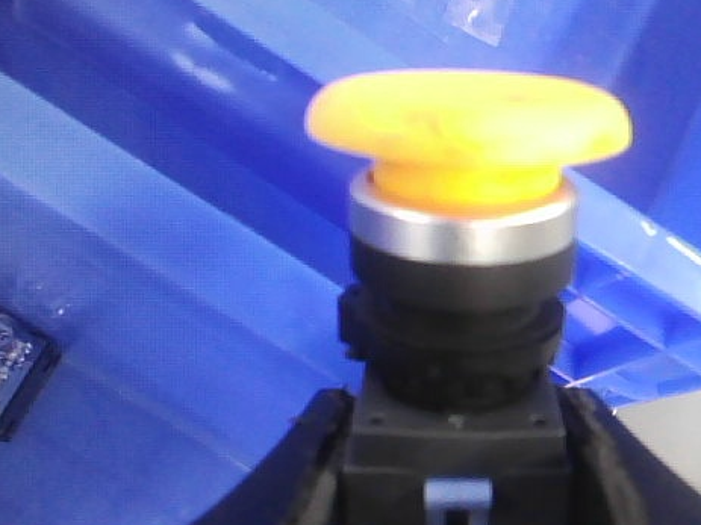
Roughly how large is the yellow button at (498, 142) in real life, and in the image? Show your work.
Physical size ≈ 4.0 cm
Endpoints: (320, 142), (629, 142)
Size in pixels = 629 - 320 = 309 px
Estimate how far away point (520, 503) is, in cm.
10.1
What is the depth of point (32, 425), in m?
0.238
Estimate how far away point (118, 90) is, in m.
0.172
